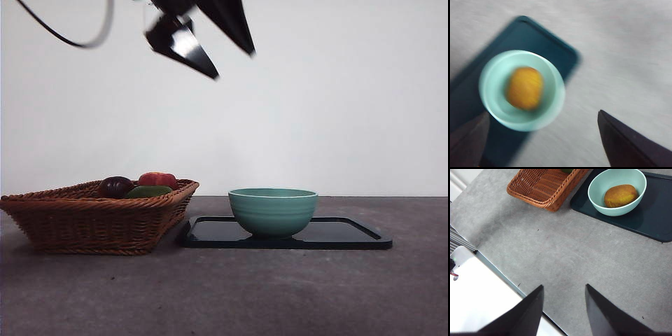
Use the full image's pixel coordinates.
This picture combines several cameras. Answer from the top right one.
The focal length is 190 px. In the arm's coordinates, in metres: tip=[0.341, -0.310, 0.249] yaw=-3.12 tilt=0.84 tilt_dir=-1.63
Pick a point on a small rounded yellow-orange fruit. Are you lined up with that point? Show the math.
Small rounded yellow-orange fruit: pixel (524, 88)
Going straight down, the gripper lands at: (533, 150)
Offset right in the picture: about -0.017 m
Offset up in the picture: about 0.085 m
Picture right, in the arm's axes = (cos(yaw), sin(yaw)) = (cos(-3.12), sin(-3.12)) = (-1.000, -0.022)
Picture up, in the arm's axes = (-sin(yaw), cos(yaw)) = (0.022, -1.000)
Move = offset right * picture right + offset up * picture up = -0.017 * (-1.000, -0.022) + 0.085 * (0.022, -1.000) = (0.019, -0.085) m
Goal = tip + move = (0.341, -0.310) + (0.019, -0.085) = (0.360, -0.395) m
Distance to move = sqrt(0.019^2 + (-0.085)^2) = 0.087 m
Lined up (within 0.02 m)? 0.087 >= 0.02, so no
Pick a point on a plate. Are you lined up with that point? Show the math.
Plate: pixel (500, 91)
Going straight down, the gripper lands at: (533, 150)
Offset right in the picture: about -0.058 m
Offset up in the picture: about 0.090 m
Picture right, in the arm's axes = (cos(yaw), sin(yaw)) = (cos(-3.12), sin(-3.12)) = (-1.000, -0.022)
Picture up, in the arm's axes = (-sin(yaw), cos(yaw)) = (0.022, -1.000)
Move = offset right * picture right + offset up * picture up = -0.058 * (-1.000, -0.022) + 0.090 * (0.022, -1.000) = (0.060, -0.089) m
Goal = tip + move = (0.341, -0.310) + (0.060, -0.089) = (0.401, -0.399) m
Distance to move = sqrt(0.060^2 + (-0.089)^2) = 0.107 m
Lined up (within 0.02 m)? 0.107 >= 0.02, so no
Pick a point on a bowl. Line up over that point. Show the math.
Bowl: pixel (492, 80)
Going straight down, the gripper lands at: (533, 150)
Offset right in the picture: about -0.070 m
Offset up in the picture: about 0.099 m
Picture right, in the arm's axes = (cos(yaw), sin(yaw)) = (cos(-3.12), sin(-3.12)) = (-1.000, -0.022)
Picture up, in the arm's axes = (-sin(yaw), cos(yaw)) = (0.022, -1.000)
Move = offset right * picture right + offset up * picture up = -0.070 * (-1.000, -0.022) + 0.099 * (0.022, -1.000) = (0.072, -0.097) m
Goal = tip + move = (0.341, -0.310) + (0.072, -0.097) = (0.413, -0.407) m
Distance to move = sqrt(0.072^2 + (-0.097)^2) = 0.121 m
Lined up to begin with (within 0.02 m)? 0.121 >= 0.02, so no
